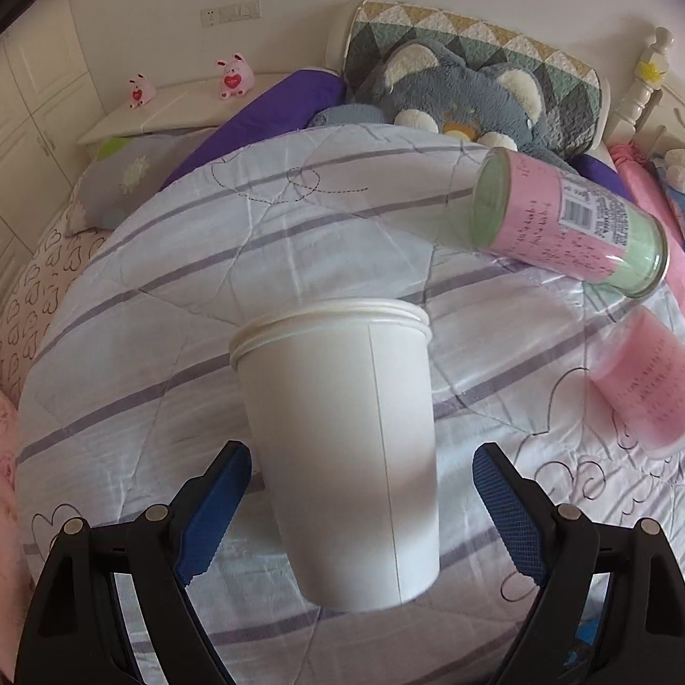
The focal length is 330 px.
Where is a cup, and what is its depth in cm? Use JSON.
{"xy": [335, 377], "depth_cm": 8.6}
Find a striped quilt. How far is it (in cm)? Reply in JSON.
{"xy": [130, 403], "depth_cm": 14.0}
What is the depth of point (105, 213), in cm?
68.2
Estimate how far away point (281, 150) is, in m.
0.217
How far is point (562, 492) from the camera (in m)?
0.136
